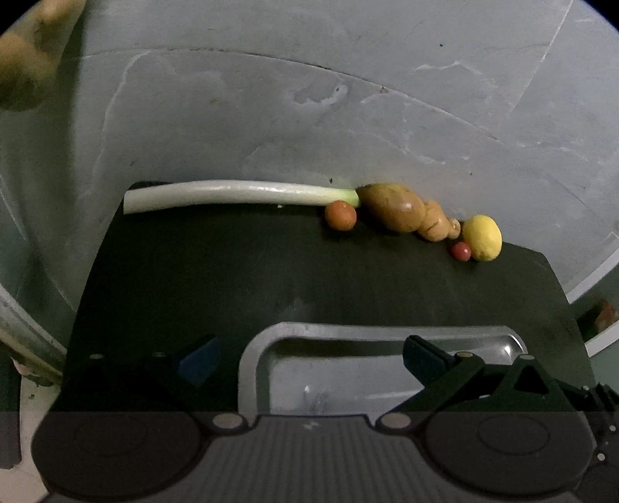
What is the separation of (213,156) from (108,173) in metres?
0.12

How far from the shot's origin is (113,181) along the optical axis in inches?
9.69

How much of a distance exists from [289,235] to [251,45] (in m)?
0.17

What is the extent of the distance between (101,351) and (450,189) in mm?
380

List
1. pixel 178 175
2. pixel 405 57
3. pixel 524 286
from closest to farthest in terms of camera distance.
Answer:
pixel 405 57 < pixel 178 175 < pixel 524 286

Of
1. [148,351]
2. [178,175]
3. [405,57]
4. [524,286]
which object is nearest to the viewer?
[148,351]

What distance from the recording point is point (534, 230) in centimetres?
38.9

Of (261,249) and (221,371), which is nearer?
(221,371)

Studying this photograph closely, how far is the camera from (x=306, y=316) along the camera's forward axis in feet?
0.72

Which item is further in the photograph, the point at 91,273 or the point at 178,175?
the point at 178,175

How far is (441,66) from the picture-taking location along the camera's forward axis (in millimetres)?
190

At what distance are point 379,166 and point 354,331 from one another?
0.17 metres

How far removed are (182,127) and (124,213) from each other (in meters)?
0.09

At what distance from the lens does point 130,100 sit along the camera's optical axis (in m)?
0.18

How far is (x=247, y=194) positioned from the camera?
0.26 meters

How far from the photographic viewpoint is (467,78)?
0.647 ft

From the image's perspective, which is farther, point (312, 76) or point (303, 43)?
point (312, 76)

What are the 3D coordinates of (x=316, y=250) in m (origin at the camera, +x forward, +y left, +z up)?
(0.262, -0.003, 0.015)

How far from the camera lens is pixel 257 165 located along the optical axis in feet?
0.87

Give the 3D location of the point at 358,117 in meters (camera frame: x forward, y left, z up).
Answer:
(0.233, -0.040, 0.135)

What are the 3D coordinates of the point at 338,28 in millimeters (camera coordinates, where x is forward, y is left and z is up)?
(164, -19, 184)

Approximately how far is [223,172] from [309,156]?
0.09m

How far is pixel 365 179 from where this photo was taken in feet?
0.96
